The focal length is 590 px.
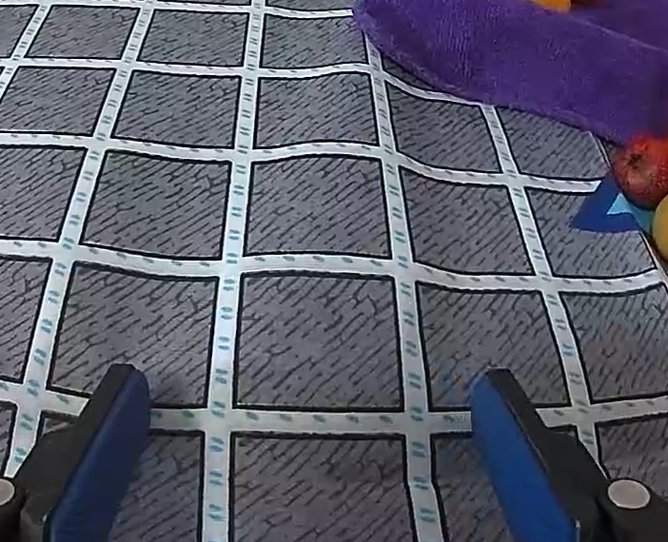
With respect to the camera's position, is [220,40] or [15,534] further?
[220,40]

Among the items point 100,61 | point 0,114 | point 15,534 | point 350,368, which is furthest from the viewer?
point 100,61

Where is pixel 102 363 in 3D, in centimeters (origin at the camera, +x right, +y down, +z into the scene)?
(-5.1, 2.1, 12.1)

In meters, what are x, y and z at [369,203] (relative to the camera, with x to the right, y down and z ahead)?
(0.010, -0.018, 0.155)

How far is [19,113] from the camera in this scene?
0.159m

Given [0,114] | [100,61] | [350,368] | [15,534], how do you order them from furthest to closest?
[100,61]
[0,114]
[350,368]
[15,534]

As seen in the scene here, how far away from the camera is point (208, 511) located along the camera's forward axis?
0.105 metres

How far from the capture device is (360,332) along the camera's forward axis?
13.3 centimetres

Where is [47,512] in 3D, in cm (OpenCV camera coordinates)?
(-3.9, 3.4, 6.8)

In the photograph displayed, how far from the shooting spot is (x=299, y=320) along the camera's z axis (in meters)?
0.133

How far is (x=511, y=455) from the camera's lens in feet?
0.304

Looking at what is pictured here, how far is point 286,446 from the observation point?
11.6 centimetres

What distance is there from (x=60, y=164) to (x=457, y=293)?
0.372 feet

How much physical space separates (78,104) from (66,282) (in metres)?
0.067

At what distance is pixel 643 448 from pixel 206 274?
117 mm

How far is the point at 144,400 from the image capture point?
10.9 centimetres

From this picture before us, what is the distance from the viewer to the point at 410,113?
186 millimetres

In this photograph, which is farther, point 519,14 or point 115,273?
point 519,14

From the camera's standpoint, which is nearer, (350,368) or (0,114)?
(350,368)

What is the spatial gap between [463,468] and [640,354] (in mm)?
63

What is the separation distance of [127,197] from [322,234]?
5.3cm

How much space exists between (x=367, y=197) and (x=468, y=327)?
44mm

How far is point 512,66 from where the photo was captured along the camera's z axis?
0.608ft
